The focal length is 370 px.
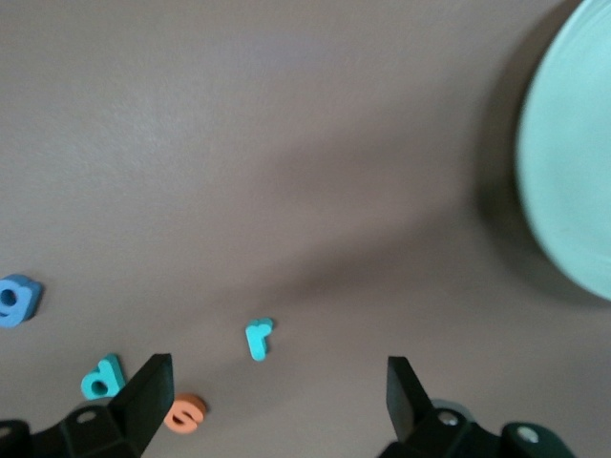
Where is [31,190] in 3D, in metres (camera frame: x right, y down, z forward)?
(-0.163, -0.024, 0.216)

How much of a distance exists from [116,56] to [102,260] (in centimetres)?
11.8

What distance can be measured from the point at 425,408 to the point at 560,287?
0.578ft

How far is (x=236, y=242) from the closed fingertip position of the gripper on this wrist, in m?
0.087

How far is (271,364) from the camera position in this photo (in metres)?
0.246

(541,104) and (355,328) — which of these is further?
(355,328)

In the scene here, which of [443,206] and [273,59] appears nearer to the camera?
[273,59]

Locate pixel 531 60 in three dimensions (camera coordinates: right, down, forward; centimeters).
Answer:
(12.3, -9.4, 20.2)

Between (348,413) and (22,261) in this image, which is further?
(348,413)

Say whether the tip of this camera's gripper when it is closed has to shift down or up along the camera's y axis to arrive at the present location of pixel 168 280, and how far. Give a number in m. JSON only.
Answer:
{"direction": "up", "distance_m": 0.029}

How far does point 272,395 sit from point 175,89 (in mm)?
204

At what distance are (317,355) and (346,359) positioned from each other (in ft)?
0.064

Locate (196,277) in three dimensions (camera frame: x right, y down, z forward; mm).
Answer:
(-70, 29, 231)

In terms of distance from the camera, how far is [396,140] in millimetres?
212

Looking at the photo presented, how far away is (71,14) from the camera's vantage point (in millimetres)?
194

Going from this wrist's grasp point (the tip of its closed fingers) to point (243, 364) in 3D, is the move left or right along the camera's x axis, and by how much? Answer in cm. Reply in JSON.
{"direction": "left", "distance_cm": 3.2}

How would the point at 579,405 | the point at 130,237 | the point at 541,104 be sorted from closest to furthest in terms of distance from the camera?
the point at 541,104 → the point at 130,237 → the point at 579,405

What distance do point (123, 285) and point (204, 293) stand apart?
0.168ft

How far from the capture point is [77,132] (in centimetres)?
20.8

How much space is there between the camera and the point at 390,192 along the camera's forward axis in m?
0.219

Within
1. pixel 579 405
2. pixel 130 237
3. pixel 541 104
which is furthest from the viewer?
pixel 579 405

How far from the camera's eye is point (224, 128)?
0.209 metres

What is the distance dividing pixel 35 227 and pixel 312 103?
0.182 metres

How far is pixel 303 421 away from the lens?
25.7 cm

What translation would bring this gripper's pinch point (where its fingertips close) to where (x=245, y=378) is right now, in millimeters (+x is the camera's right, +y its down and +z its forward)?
(-31, 40, 84)

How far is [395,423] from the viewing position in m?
0.134

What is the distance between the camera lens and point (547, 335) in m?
0.243
